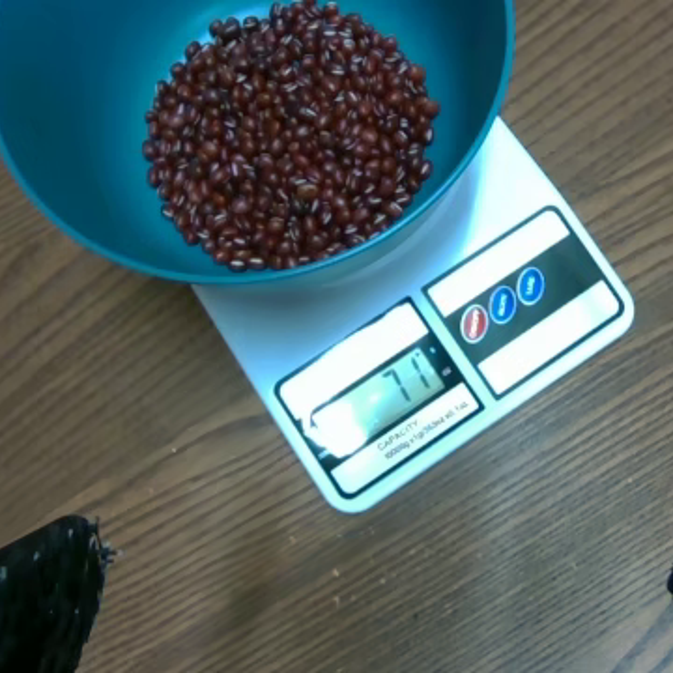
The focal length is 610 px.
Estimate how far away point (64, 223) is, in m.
0.175
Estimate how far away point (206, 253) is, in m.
0.234
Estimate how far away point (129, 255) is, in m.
0.187
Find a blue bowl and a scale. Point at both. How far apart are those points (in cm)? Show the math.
Blue bowl: at (79, 57), depth ≈ 22.1 cm
Scale: at (399, 356), depth ≈ 25.0 cm
Offset in the image plane ≈ 16.1 cm
Depth offset = 25.0 - 22.1 = 2.9 cm
Straight-line distance = √(offset in the image plane² + depth offset²) = √(16.1² + 2.9²) = 16.4 cm
